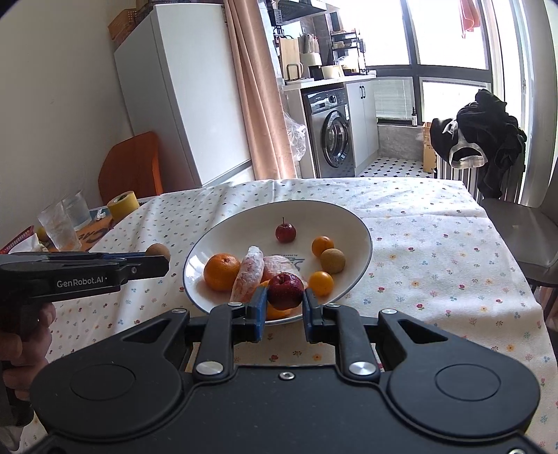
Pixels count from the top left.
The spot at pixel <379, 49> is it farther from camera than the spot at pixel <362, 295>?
Yep.
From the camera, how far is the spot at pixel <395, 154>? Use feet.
It's about 8.6 feet away.
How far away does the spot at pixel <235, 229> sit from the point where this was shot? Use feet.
That's 1.2 feet.
